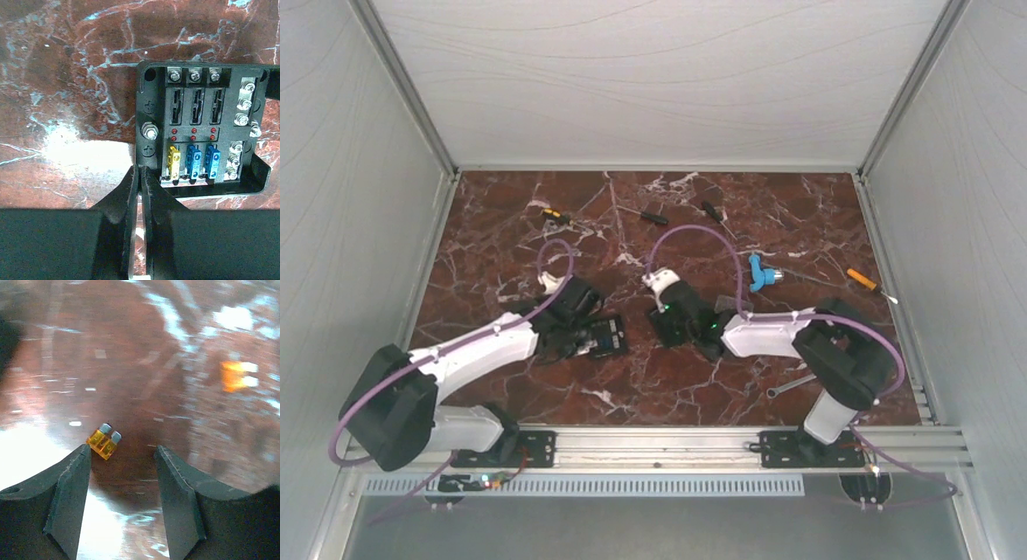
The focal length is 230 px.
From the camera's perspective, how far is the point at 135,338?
5.78 inches

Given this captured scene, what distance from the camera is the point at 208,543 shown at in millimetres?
63

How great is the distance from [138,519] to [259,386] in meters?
0.12

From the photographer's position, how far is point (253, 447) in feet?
0.52

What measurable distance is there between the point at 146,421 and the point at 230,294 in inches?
3.80

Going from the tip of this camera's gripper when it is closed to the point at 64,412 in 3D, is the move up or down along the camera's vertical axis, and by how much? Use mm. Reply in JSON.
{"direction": "up", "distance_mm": 24}

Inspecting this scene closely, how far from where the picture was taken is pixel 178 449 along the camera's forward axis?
15.4 centimetres

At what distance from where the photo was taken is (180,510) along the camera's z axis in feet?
0.29

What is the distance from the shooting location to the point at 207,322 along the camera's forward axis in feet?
0.49

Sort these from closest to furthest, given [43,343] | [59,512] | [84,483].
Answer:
[59,512] < [84,483] < [43,343]

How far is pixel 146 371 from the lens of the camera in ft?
0.49

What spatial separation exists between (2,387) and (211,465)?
0.486 ft

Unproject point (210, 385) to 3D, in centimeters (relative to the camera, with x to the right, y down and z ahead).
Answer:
(4.6, -2.2, 15.2)

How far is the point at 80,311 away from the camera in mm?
143

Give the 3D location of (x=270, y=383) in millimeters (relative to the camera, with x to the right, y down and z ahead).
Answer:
(85, -23, 155)

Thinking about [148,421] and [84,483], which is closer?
[84,483]

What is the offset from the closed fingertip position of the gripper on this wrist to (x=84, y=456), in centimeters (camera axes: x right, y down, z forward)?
(-1.5, 0.1, -2.4)

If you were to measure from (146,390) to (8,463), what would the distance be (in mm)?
104

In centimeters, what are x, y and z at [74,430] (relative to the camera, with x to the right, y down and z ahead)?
(-4.3, 0.7, 14.9)

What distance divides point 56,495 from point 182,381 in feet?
0.35

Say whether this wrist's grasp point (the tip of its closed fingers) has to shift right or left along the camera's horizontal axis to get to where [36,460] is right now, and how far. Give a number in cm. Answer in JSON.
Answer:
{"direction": "left", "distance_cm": 5.4}

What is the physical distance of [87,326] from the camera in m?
0.14

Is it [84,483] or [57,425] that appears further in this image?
[57,425]

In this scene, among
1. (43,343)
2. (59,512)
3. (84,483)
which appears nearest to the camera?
(59,512)

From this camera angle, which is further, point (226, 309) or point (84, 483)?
point (226, 309)

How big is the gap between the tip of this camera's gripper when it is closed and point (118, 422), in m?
0.02
